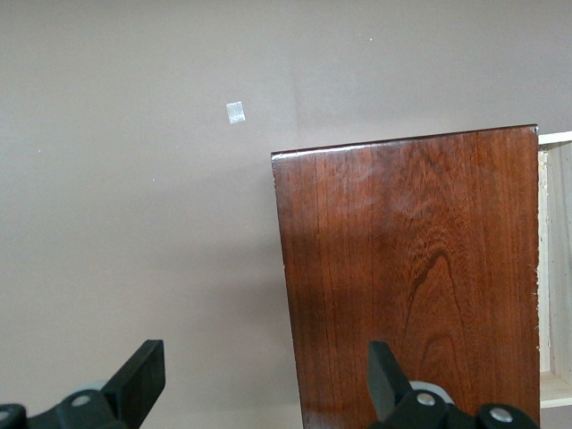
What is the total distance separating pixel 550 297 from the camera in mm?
436

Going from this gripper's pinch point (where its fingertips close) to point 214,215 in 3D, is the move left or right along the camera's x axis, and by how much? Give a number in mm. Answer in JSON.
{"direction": "left", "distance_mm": 107}

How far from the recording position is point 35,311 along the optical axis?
0.574 meters

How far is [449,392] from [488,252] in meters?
0.157

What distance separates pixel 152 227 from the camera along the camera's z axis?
552mm

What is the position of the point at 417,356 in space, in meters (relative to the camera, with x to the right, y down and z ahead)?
(0.135, 0.145, 0.361)

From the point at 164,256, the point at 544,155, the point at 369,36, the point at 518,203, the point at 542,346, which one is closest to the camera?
the point at 518,203

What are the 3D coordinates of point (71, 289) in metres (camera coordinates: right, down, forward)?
(-0.358, 0.117, 0.568)

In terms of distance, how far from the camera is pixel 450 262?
0.345 m

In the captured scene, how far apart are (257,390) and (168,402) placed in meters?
0.158

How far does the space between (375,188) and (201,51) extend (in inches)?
13.96

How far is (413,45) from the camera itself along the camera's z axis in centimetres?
51.1

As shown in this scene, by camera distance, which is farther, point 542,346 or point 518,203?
point 542,346

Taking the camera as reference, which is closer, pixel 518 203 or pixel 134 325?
pixel 518 203

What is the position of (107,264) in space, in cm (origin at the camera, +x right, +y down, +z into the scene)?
(-29.5, 7.6, 56.2)

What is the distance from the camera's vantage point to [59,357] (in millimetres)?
586

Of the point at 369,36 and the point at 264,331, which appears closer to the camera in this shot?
the point at 369,36

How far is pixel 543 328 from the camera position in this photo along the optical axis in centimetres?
44.6

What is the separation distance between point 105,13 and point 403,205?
508 mm

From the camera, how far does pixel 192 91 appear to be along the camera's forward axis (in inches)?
20.52

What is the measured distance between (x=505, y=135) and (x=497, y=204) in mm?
66

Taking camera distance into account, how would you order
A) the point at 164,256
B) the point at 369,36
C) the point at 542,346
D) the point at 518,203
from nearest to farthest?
the point at 518,203
the point at 542,346
the point at 369,36
the point at 164,256

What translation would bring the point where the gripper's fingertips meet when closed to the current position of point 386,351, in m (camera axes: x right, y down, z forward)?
(0.049, -0.009, -0.027)

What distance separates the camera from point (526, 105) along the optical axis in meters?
0.523

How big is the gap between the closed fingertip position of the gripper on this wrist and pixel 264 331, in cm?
43.2

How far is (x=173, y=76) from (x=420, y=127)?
0.382m

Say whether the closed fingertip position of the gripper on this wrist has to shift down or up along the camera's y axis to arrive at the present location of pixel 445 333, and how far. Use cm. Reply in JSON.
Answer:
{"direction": "down", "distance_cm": 5.8}
